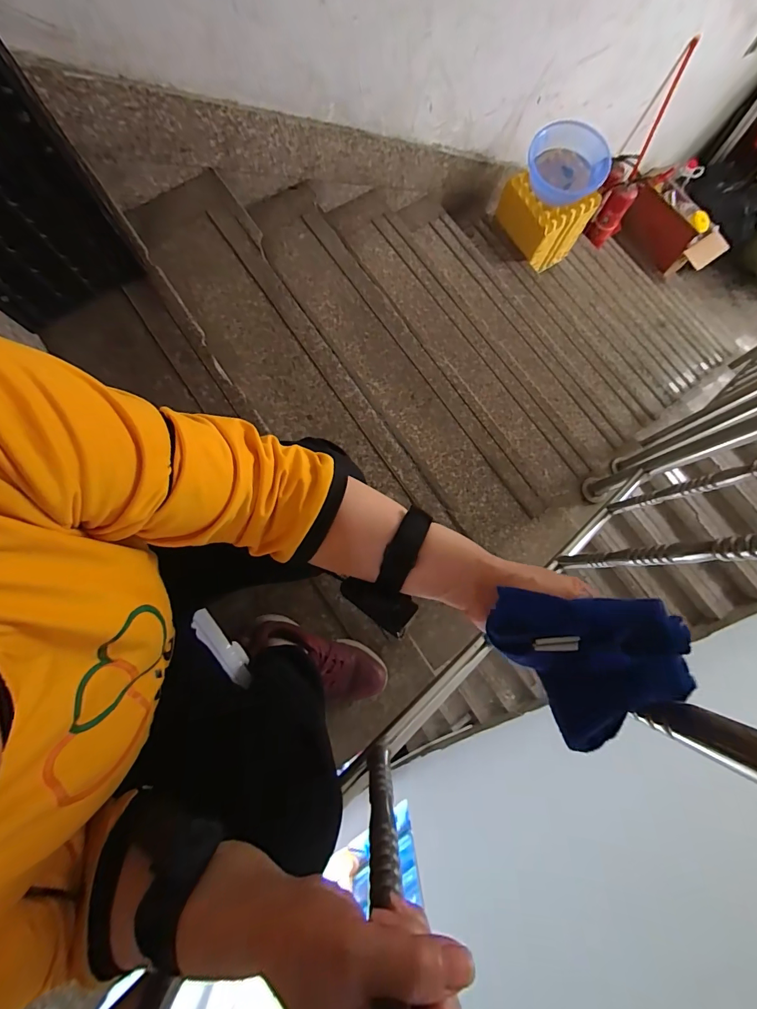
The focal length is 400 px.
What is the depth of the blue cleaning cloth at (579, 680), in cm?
26.5
